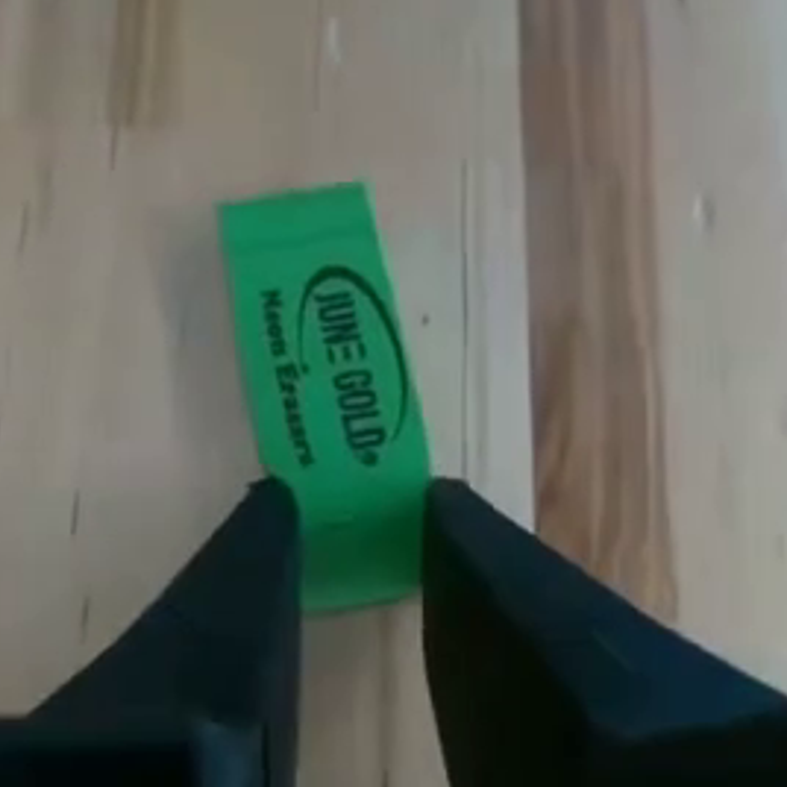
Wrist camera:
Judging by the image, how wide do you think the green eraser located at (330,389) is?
~1.8 centimeters
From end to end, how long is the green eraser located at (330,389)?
~4.6 centimeters
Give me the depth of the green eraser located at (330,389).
~10.3 centimeters
